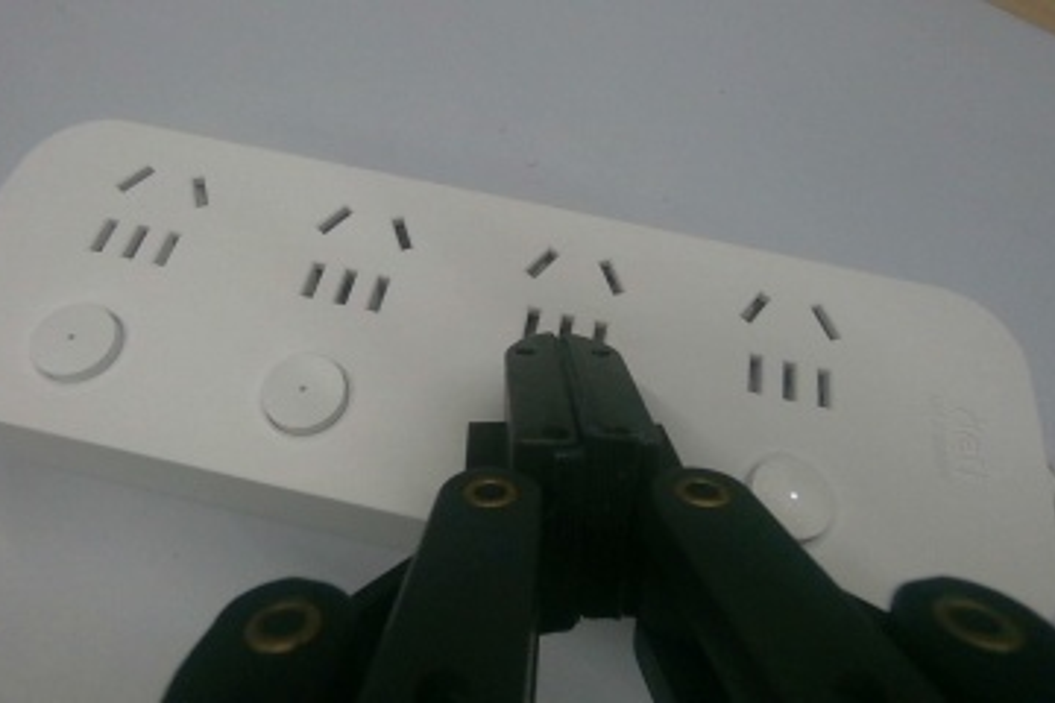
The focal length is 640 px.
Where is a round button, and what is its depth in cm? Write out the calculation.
Position in the image: (77, 335)
Edge pixels: (30, 344), (121, 344)
Size in pixels = 121 − 30 = 91 px
Actual size ≈ 1.6 cm
Depth = focal length × actual size / size in pixels = 640 × 1.6 / 91 = 11.3 cm
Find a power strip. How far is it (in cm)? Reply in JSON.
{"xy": [221, 314], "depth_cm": 11.5}
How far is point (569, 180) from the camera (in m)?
0.173
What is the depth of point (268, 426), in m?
0.107
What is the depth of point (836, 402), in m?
0.113
